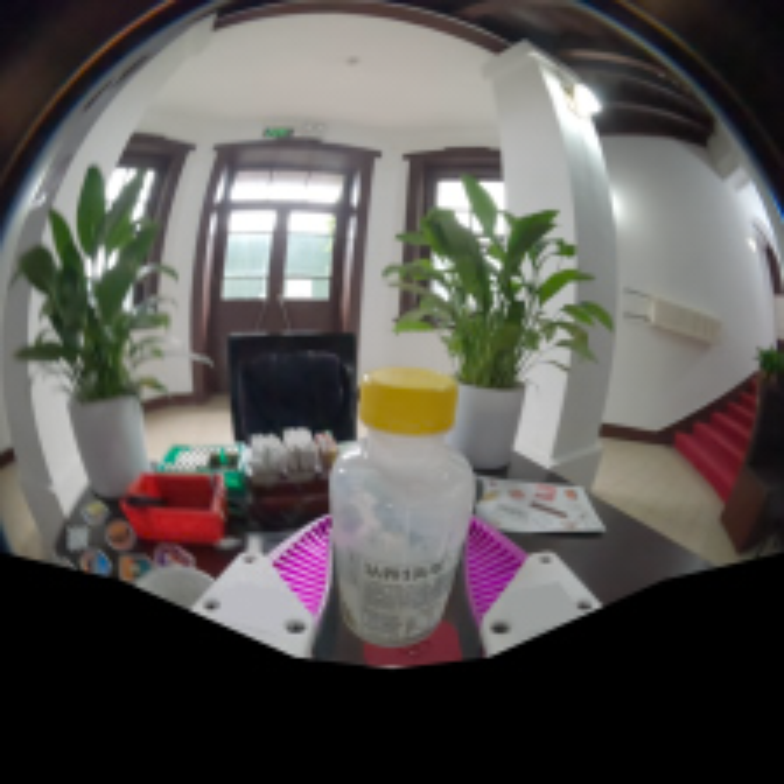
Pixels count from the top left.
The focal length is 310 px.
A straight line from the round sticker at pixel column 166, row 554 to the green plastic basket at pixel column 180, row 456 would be 17.9 centimetres long.
